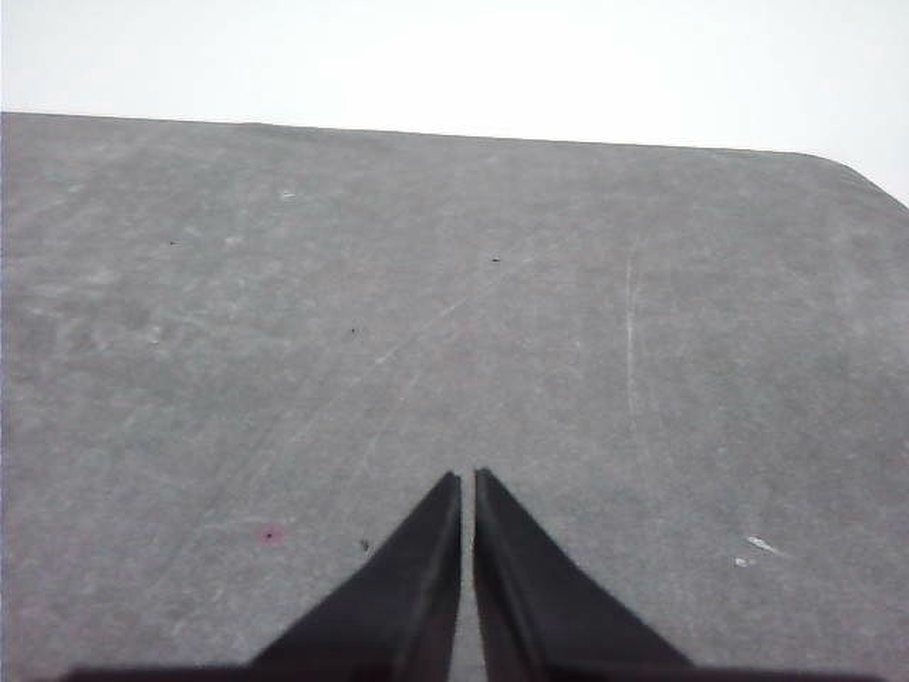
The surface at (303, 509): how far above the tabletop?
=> 0.0 cm
